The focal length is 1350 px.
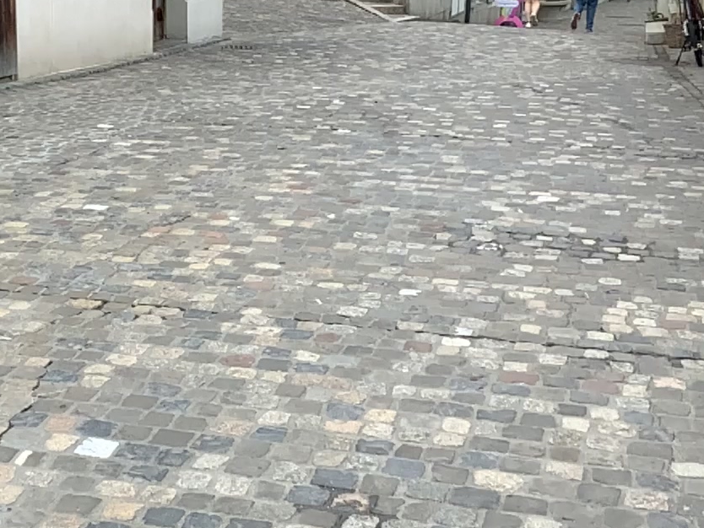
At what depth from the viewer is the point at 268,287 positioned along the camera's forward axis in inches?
182

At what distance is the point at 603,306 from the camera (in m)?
4.57

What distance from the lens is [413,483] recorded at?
124 inches

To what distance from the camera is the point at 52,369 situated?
12.4ft

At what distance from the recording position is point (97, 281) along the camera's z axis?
464 cm

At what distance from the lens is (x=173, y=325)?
13.8 ft

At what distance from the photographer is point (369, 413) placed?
3550 millimetres

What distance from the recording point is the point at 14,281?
4.63 m
